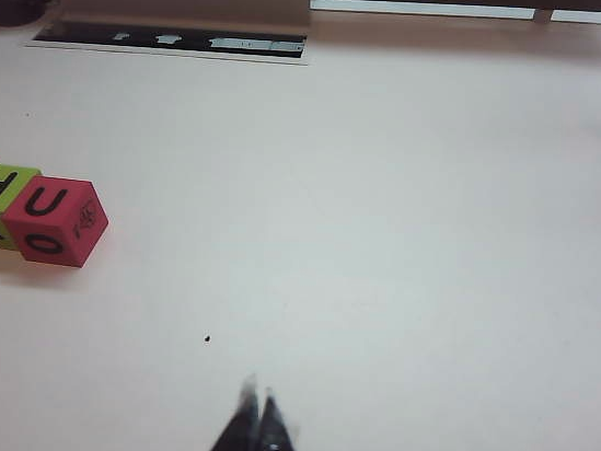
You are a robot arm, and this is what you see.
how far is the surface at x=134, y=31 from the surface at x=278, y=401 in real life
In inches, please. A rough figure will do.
around 23 inches

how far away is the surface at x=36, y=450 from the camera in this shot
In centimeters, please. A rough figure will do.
around 31 centimeters

